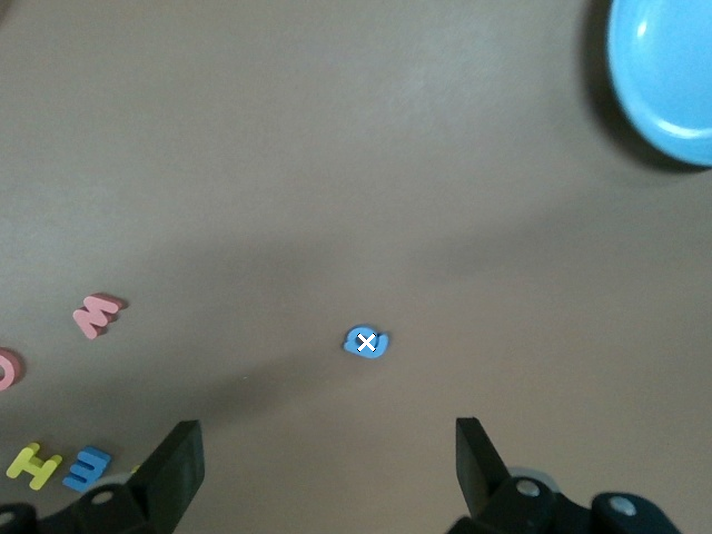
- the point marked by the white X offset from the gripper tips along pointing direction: 0.19 m.
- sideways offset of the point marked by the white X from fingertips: 0.02 m to the right.
